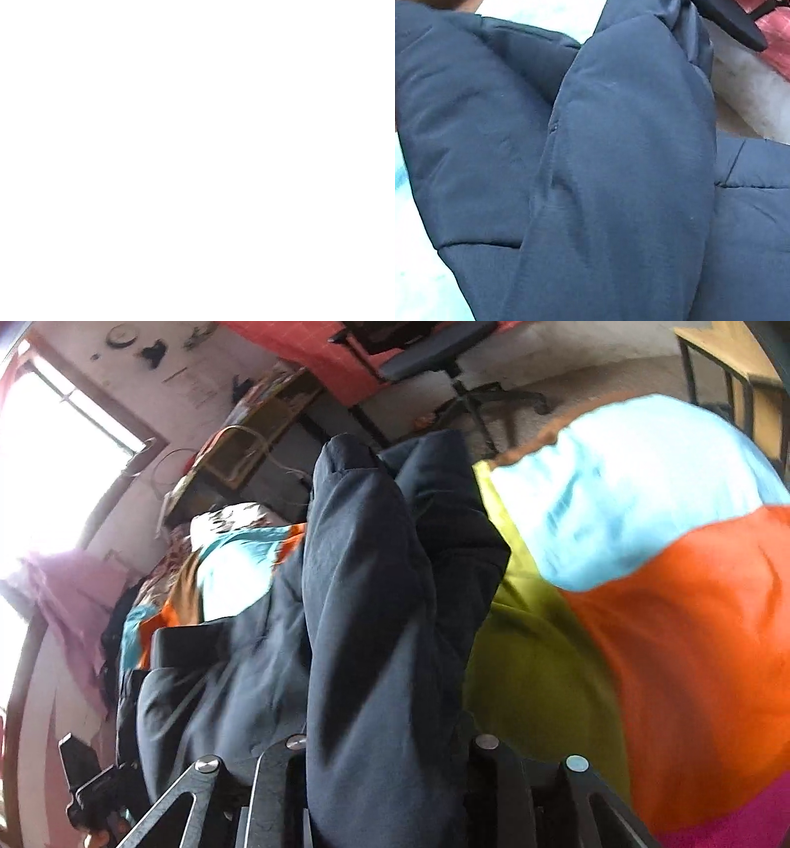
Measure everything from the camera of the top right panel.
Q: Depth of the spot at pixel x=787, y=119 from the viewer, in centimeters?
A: about 194.0 cm
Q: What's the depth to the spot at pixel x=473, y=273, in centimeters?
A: about 11.0 cm
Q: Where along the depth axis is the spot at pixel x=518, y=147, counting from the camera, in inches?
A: about 5.4 in
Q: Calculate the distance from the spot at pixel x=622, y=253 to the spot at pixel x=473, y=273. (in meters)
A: about 0.057 m
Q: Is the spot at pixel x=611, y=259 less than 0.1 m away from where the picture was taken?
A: yes
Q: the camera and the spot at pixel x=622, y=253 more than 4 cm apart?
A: yes
